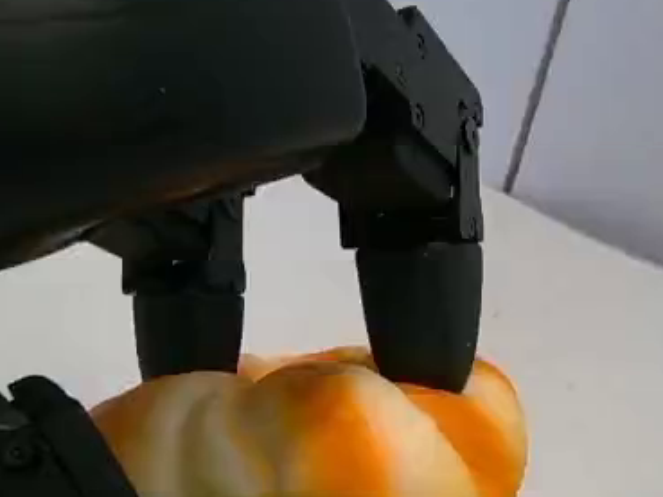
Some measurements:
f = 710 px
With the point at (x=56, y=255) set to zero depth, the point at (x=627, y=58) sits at 0.087 metres.
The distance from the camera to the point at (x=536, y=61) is 0.457 metres.
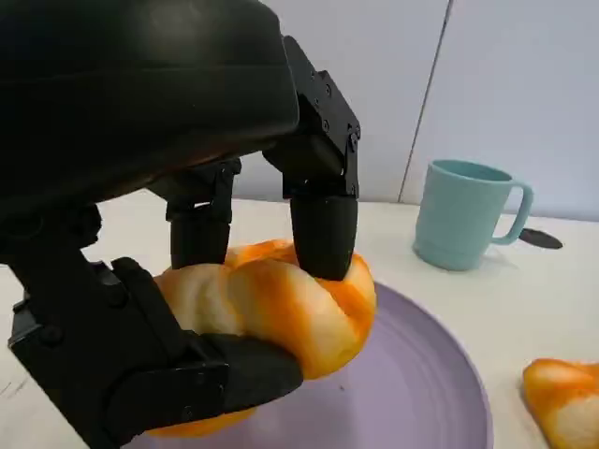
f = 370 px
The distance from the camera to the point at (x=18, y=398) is 0.194 metres.
